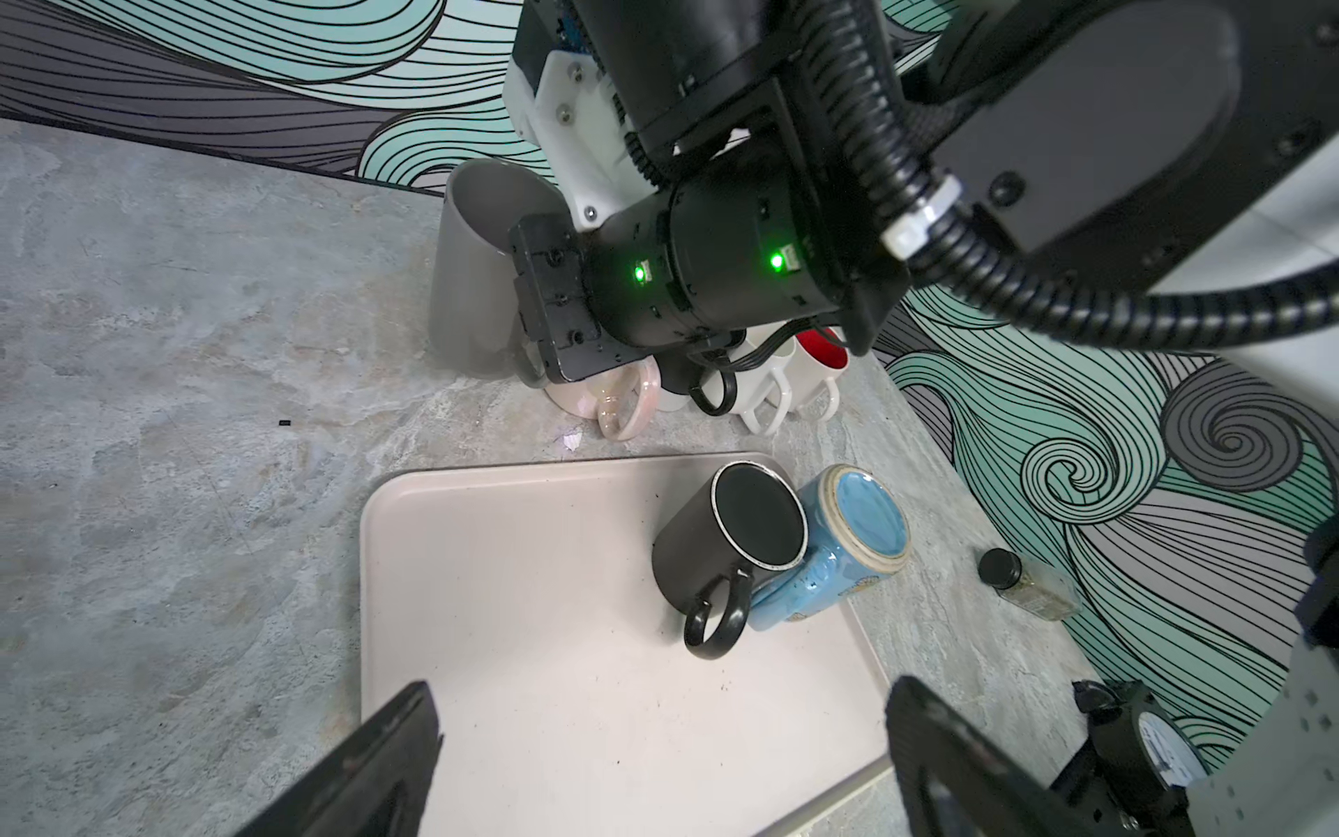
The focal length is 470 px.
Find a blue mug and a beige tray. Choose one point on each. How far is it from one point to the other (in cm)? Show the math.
Blue mug: at (858, 553), depth ~ 32.6 cm
Beige tray: at (602, 734), depth ~ 29.9 cm
Gap in the image plane ~ 20.1 cm
Depth gap = 32.6 - 29.9 = 2.7 cm
Total distance = sqrt(gap in the image plane**2 + depth gap**2) = sqrt(20.1**2 + 2.7**2) = 20.3 cm
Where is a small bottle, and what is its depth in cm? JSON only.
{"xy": [1029, 582], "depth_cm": 53.1}
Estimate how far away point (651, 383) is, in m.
0.359
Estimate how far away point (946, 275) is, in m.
0.106
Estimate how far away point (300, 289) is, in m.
0.382
